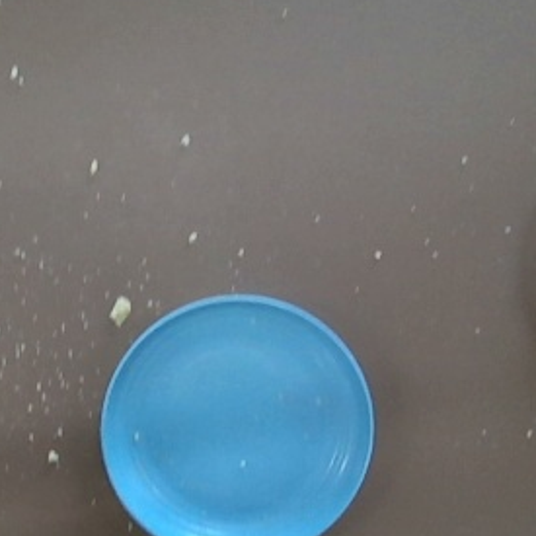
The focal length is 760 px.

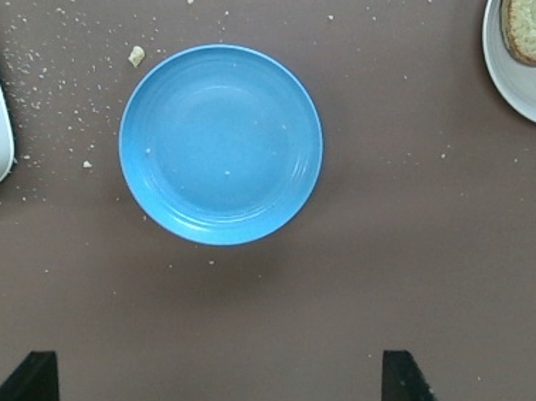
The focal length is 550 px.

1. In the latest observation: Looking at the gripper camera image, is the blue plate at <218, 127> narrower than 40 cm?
Yes.
